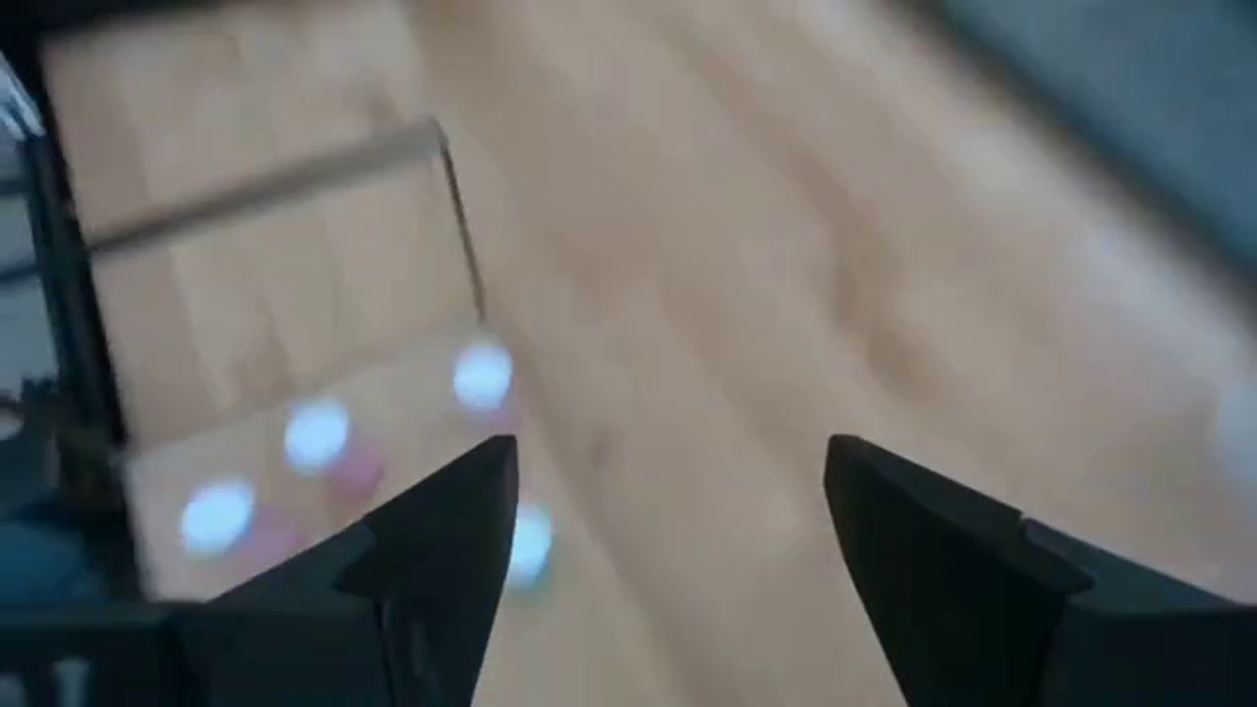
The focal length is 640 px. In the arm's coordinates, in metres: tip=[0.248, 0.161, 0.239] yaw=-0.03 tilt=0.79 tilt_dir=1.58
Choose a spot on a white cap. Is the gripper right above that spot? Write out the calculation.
White cap: pixel (317, 433)
Spot straight below the gripper: (665, 586)
Gap right in the picture ≈ -0.182 m
Gap up in the picture ≈ 0.071 m
Picture right, in the arm's axes = (cos(yaw), sin(yaw)) = (cos(-0.03), sin(-0.03)) = (1.000, -0.030)
Picture up, in the arm's axes = (-sin(yaw), cos(yaw)) = (0.030, 1.000)
Move = gap right * picture right + gap up * picture up = -0.182 * (1.000, -0.030) + 0.071 * (0.030, 1.000) = (-0.180, 0.076) m
New position = tip + move = (0.248, 0.161) + (-0.180, 0.076) = (0.068, 0.237) m
Length of the move = sqrt((-0.180)^2 + 0.076^2) = 0.195 m
Lined up (within 0.02 m)? 0.195 >= 0.02, so no
